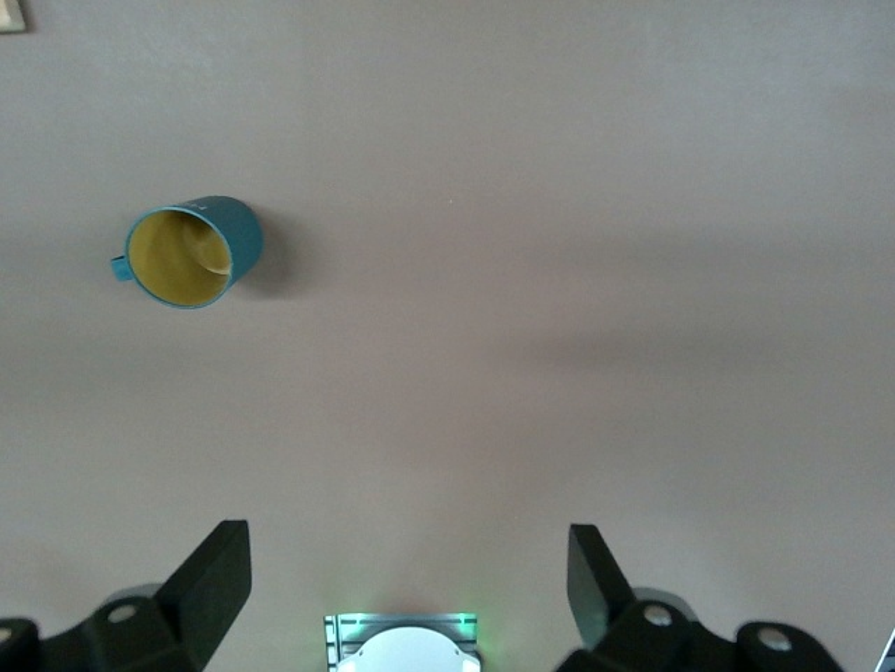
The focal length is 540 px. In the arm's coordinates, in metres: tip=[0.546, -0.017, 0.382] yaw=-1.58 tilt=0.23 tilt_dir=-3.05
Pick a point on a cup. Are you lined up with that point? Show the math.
Cup: at (188, 251)
Spot straight below the gripper: (425, 266)
Error right in the picture ≈ -0.224 m
Error up in the picture ≈ 0.021 m
Picture right, in the arm's axes = (cos(yaw), sin(yaw)) = (cos(-1.58), sin(-1.58)) = (-0.009, -1.000)
Picture up, in the arm's axes = (-sin(yaw), cos(yaw)) = (1.000, -0.009)
Move = error right * picture right + error up * picture up = -0.224 * (-0.009, -1.000) + 0.021 * (1.000, -0.009) = (0.023, 0.224) m
Target = tip + move = (0.546, -0.017) + (0.023, 0.224) = (0.569, 0.207) m
Distance to move = sqrt(0.023^2 + 0.224^2) = 0.225 m
Lined up (within 0.02 m)? 0.225 >= 0.02, so no
